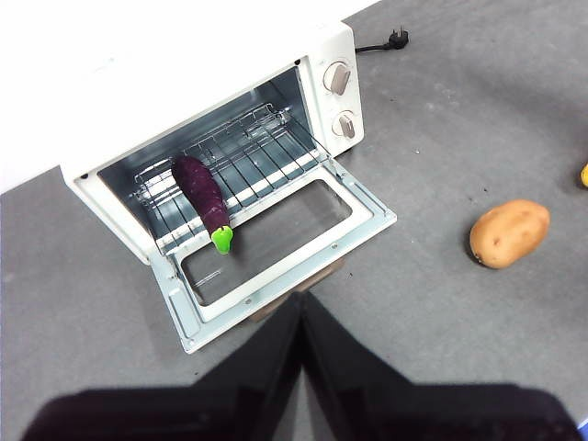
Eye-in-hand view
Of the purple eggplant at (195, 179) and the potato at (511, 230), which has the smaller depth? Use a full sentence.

Comparing how far the purple eggplant at (195, 179) and the potato at (511, 230) are from the camera, the nearer is the potato.

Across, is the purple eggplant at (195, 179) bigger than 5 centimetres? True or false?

false

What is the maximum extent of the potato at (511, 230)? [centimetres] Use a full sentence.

At full length, the potato at (511, 230) measures close to 9 centimetres.

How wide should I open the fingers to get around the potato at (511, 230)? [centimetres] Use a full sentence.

The real-world width of the potato at (511, 230) is close to 6 centimetres.

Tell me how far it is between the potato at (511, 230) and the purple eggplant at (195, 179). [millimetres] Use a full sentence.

A string stretched from the potato at (511, 230) to the purple eggplant at (195, 179) would measure 373 millimetres.

